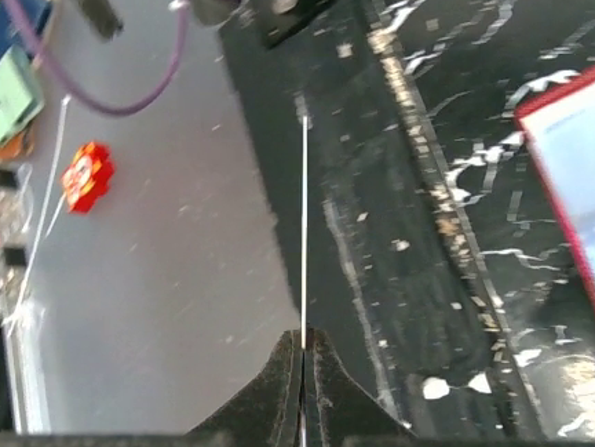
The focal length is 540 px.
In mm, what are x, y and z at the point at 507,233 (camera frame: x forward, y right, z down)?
(301, 118, 6)

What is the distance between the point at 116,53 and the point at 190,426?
38.8 centimetres

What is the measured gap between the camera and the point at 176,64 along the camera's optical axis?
20.27 inches

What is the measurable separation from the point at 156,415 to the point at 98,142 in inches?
11.55

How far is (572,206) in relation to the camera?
27.3cm

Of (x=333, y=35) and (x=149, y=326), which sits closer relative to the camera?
(x=333, y=35)

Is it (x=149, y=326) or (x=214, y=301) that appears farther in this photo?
(x=149, y=326)

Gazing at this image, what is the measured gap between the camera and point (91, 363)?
551 mm

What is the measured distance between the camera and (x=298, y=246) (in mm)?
395

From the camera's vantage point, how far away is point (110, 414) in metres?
0.520

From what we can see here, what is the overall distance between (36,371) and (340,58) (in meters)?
0.501

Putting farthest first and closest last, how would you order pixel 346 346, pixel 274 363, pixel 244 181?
pixel 244 181 > pixel 346 346 > pixel 274 363

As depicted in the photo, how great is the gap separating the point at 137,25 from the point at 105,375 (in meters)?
0.354

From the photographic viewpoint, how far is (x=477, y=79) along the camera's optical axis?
1.069ft

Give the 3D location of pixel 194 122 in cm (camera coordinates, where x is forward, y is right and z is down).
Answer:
(48.8, -9.0, -8.9)

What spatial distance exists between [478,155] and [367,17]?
0.442ft

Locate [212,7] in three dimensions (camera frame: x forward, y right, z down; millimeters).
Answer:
(490, -74, -188)

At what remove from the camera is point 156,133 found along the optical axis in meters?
0.523

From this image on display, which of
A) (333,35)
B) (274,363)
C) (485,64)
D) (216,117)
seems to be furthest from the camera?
(216,117)

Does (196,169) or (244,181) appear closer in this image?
(244,181)

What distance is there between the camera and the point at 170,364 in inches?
18.60

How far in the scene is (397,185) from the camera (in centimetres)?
35.5
